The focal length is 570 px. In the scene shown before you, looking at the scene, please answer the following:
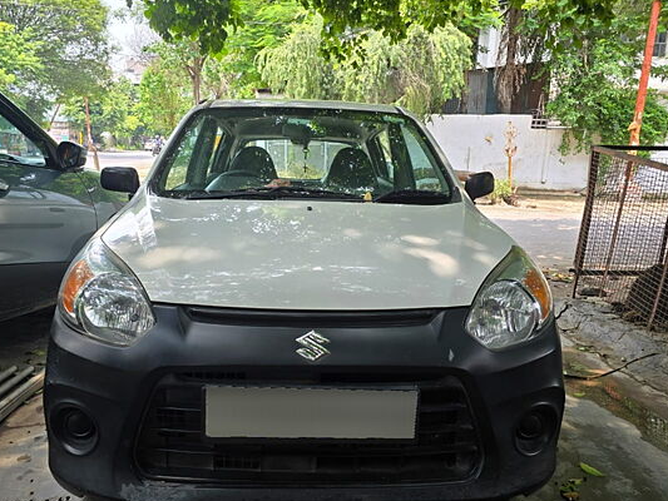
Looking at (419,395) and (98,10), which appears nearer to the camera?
(419,395)

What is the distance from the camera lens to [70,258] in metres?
3.66

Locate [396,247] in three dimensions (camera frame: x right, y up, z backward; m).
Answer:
(0.22, 0.01, -1.99)

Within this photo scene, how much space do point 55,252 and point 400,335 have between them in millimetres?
2723

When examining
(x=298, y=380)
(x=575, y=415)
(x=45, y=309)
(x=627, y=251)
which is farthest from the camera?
(x=627, y=251)

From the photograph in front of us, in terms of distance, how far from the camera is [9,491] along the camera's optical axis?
7.00 feet

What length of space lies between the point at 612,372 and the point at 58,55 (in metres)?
21.9

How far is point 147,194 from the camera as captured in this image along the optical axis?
249cm

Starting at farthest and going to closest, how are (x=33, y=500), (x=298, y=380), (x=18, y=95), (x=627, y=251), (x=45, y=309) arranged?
(x=18, y=95), (x=627, y=251), (x=45, y=309), (x=33, y=500), (x=298, y=380)

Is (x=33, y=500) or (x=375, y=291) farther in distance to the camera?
(x=33, y=500)

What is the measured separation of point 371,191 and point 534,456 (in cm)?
141

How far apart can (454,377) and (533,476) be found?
41 centimetres

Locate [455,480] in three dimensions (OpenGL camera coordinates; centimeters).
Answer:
(36, -67, -166)

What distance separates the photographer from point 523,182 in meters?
17.7

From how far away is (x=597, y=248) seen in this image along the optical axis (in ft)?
17.1

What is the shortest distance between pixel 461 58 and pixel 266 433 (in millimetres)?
14594

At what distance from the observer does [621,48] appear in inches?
668

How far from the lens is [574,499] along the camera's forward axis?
2.21m

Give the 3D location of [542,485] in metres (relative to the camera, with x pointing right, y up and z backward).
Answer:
(0.64, -0.73, -1.76)

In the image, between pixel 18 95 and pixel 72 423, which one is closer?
pixel 72 423

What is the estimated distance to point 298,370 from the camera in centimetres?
158

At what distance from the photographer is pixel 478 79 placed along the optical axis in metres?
20.1

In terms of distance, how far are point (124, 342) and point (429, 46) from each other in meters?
14.1
